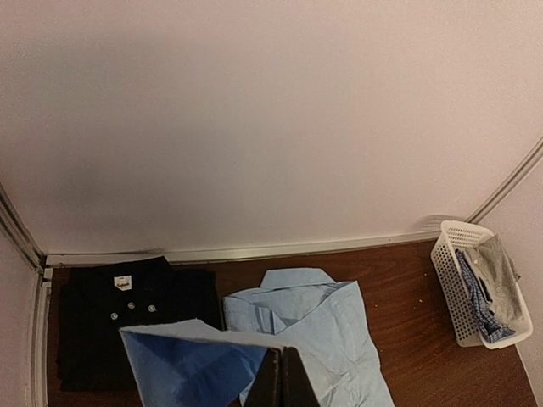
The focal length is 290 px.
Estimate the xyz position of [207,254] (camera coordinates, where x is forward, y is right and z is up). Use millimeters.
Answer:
(544, -140, -84)

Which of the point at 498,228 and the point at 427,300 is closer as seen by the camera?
the point at 427,300

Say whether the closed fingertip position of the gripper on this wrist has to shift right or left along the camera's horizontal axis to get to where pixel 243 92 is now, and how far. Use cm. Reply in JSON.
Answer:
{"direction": "left", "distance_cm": 4.3}

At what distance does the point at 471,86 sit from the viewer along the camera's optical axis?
0.379 m

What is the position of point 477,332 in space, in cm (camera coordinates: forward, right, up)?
(47.5, 42.8, -26.0)

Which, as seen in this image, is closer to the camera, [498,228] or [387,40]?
[387,40]

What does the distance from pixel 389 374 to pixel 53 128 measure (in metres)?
0.681

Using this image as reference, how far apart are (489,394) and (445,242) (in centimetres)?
41.7

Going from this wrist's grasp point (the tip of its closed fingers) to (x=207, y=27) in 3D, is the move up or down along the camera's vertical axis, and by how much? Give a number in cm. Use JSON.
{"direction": "up", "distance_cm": 24.1}

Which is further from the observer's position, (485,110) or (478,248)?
(478,248)

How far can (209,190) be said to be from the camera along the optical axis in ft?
1.425

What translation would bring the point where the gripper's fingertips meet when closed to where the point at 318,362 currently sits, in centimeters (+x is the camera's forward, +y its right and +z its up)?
(34.9, 6.7, -20.6)

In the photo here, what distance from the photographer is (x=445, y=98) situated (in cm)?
39.2

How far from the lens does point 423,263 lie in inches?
27.02

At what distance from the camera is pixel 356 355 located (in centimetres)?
46.7

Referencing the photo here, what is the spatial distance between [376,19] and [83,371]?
2.004 feet

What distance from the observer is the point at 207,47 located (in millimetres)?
261

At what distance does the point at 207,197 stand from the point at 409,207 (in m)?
0.471

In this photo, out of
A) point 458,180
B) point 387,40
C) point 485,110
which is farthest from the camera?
point 458,180

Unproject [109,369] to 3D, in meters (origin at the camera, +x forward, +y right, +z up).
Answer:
(0.321, -0.246, -0.228)

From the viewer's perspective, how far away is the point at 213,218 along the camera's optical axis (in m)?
0.491

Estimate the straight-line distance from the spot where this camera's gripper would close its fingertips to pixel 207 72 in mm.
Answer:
295

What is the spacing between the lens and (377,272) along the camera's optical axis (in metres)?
0.624

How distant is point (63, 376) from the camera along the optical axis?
11.38 inches

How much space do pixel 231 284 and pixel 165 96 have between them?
1.144 feet

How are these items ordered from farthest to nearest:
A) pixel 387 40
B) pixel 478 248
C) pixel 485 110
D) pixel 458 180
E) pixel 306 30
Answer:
pixel 478 248, pixel 458 180, pixel 485 110, pixel 387 40, pixel 306 30

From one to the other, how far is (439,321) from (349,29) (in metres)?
0.639
